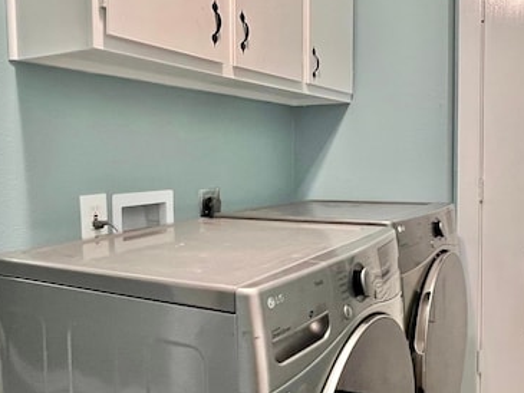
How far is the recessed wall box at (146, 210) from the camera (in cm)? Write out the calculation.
Edge pixels: (111, 213), (174, 208)
Real size: about 20.0 cm
Size in the image = sqrt((174 - 111)^2 + (213 - 208)^2) = 63 px
Focal length: about 510 px
Depth = focal length * real size / size in the image = 510 * 20.0 / 63 = 161.9 cm
